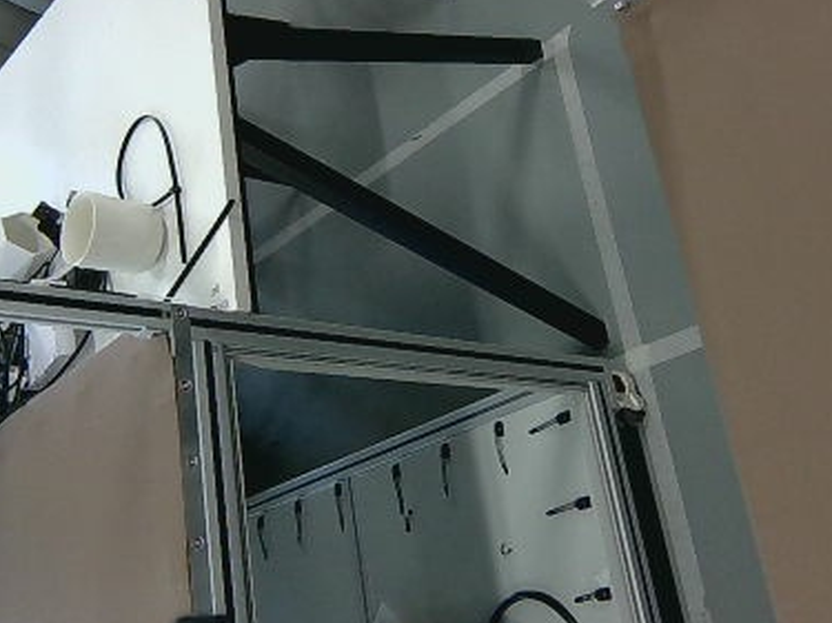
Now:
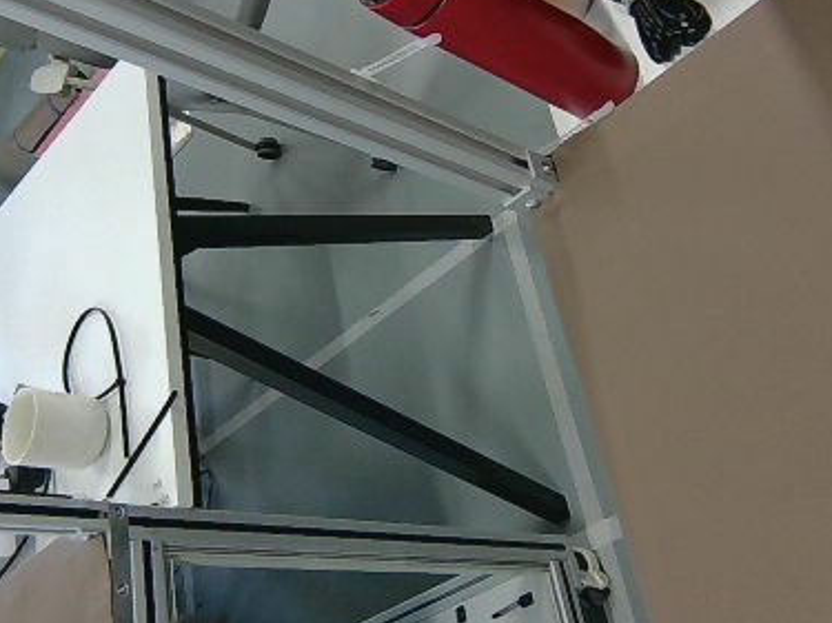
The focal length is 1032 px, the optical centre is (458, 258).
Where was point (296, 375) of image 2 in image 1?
[346, 191]
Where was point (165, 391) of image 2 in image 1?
[222, 199]
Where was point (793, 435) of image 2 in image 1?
out of view
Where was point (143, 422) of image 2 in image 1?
[199, 229]
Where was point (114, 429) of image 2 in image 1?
[170, 235]
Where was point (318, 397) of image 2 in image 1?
[369, 214]
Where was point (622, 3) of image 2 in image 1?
out of view
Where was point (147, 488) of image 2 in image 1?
[205, 293]
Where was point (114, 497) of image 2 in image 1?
[174, 299]
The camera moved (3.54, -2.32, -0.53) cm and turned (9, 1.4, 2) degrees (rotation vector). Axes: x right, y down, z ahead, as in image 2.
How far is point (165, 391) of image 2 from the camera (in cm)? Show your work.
Same point in image 1: (222, 199)
Lens distortion: small
Without the rotation = (222, 199) rotated by (-9, -1.4, -2) degrees = (195, 370)
Disparity in x = 195 − 165 = 30 px
Pixels from centre = 195 − 458 = -263 px
Depth = (focal length × move right − pixels from centre × move ahead) ÷ disparity = (1032 × 3.54 − (-263) × (-0.53)) ÷ 30 = (3653.28 − 139.39) ÷ 30 = 3513.89 ÷ 30 = 117.1 cm
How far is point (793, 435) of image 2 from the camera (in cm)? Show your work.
Same point in image 1: out of view, so can't triangulate
Estimated depth ≈ 54.2 cm
